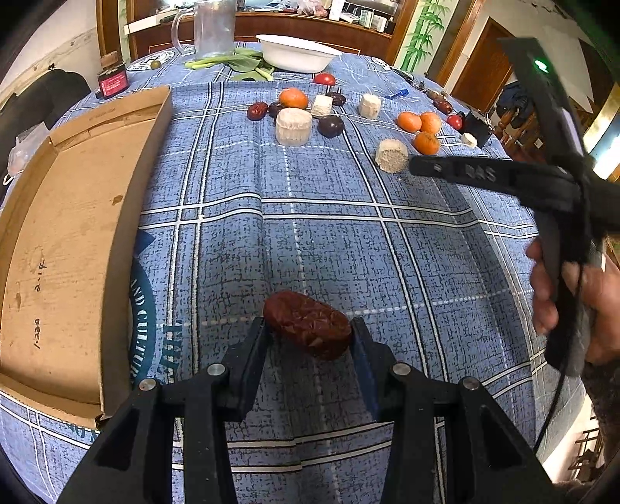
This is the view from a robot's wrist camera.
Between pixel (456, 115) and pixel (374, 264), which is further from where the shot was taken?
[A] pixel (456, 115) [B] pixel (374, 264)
A

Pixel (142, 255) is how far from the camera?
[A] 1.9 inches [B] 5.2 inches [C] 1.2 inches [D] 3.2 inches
B

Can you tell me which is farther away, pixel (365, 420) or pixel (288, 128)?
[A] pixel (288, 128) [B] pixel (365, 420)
A

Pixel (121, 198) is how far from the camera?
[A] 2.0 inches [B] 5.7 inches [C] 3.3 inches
B

